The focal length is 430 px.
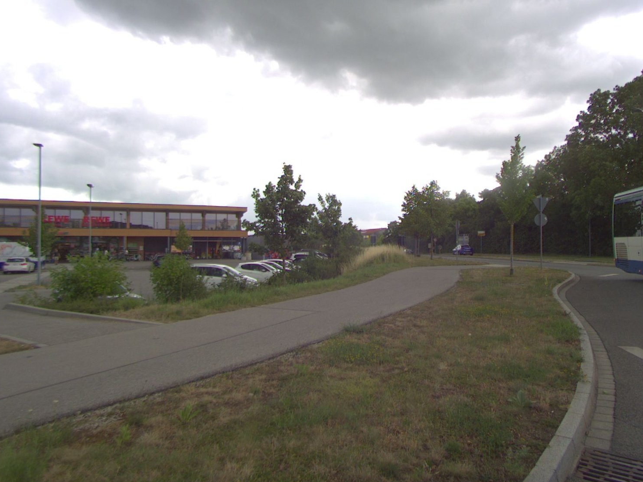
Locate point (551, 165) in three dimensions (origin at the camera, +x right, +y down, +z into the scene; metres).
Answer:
(31.28, -9.88, 56.27)

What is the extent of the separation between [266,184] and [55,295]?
9490 millimetres

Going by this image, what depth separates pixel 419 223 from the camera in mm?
33650

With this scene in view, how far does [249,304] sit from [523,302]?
5.87m

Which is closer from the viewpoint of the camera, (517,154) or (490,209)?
(517,154)

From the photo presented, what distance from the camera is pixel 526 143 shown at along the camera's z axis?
52.8 feet

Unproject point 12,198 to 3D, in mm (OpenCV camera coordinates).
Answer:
(-40728, -5419, 60061)

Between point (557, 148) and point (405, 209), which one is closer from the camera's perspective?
point (405, 209)

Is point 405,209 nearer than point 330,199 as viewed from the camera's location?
No

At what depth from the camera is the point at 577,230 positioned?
4409 cm

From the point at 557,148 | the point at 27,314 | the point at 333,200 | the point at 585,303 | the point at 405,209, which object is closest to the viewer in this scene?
the point at 585,303

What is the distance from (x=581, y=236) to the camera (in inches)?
1682

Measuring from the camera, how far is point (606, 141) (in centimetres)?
3925

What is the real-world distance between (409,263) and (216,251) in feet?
155

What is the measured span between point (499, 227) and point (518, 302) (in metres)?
53.5

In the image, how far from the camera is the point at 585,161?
35.5 m

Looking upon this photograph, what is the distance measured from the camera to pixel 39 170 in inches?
1078

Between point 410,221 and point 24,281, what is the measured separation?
30.0 meters

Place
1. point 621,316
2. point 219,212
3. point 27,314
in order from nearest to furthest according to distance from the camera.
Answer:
point 621,316 < point 27,314 < point 219,212

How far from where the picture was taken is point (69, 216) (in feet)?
212

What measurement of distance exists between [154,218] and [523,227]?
62393mm

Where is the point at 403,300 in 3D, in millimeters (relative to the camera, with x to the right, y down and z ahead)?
(1866, 1296, 9710)

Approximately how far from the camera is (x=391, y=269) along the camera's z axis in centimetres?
2050
